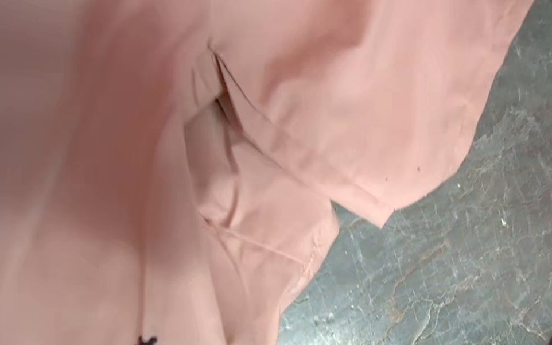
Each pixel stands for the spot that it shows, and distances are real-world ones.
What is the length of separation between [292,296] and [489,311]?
0.190 m

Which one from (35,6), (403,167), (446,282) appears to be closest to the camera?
(35,6)

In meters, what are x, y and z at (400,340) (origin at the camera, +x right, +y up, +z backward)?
(0.093, -0.114, -0.279)

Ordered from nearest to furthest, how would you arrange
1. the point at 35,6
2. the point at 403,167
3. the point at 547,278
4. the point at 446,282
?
1. the point at 35,6
2. the point at 403,167
3. the point at 446,282
4. the point at 547,278

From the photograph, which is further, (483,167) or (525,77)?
(525,77)

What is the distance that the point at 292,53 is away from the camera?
232 millimetres

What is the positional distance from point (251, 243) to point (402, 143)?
0.118 metres

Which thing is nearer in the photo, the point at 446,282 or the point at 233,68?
the point at 233,68

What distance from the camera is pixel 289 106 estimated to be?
8.87 inches

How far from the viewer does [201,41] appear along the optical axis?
0.692 ft

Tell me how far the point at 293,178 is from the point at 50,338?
0.134 meters

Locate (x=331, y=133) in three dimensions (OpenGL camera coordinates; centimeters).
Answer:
(3.5, 2.3, -23.3)

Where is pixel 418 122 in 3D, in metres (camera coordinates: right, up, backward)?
(0.104, 0.034, -0.265)

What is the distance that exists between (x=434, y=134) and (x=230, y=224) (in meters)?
0.158

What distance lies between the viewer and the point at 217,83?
0.711 feet

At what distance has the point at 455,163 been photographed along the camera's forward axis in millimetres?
282

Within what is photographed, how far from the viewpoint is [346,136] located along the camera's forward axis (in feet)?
0.779

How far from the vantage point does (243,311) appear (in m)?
0.218

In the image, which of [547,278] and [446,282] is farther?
[547,278]

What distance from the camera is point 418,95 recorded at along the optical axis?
0.266 m

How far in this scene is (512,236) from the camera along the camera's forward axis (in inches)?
12.84

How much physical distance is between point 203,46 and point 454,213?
0.746 ft

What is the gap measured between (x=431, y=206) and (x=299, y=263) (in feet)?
0.420
